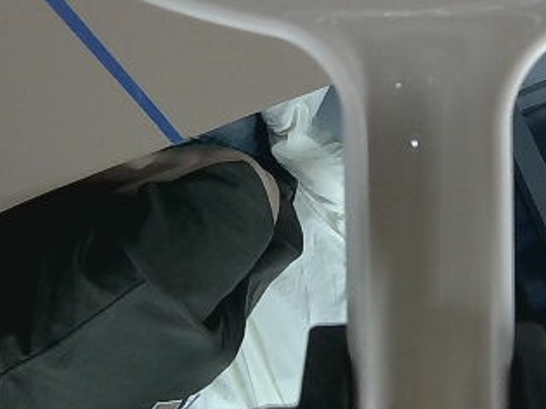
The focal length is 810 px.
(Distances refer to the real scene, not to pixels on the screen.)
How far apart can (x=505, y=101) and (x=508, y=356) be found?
45mm

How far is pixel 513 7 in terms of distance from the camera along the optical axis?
0.476ft

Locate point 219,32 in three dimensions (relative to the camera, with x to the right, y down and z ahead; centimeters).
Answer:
(-3.7, -12.0, 56.7)

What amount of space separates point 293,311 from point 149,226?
1.332 feet

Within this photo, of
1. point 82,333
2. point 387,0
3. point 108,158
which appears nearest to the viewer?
point 387,0

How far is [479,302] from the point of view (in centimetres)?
13.9

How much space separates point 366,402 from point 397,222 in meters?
0.032

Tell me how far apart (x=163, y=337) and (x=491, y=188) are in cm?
71.5

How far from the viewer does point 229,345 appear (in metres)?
0.888

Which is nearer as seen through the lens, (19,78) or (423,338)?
(423,338)

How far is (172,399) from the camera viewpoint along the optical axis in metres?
0.888

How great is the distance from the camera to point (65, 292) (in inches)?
31.20

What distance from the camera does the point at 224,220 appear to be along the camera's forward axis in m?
0.853

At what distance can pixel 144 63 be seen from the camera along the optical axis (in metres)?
0.579

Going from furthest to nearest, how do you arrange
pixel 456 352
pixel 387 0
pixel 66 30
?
pixel 66 30, pixel 387 0, pixel 456 352

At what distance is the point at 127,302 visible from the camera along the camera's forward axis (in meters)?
0.789

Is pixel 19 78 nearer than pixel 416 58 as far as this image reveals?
No

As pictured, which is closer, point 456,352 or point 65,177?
point 456,352

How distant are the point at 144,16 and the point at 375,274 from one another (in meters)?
0.432

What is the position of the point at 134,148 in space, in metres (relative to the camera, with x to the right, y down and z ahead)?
(-0.109, -0.045, 0.663)

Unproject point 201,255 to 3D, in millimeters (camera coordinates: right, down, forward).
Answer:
(-70, 51, 831)

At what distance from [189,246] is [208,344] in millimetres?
109

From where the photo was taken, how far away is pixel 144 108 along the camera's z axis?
622mm
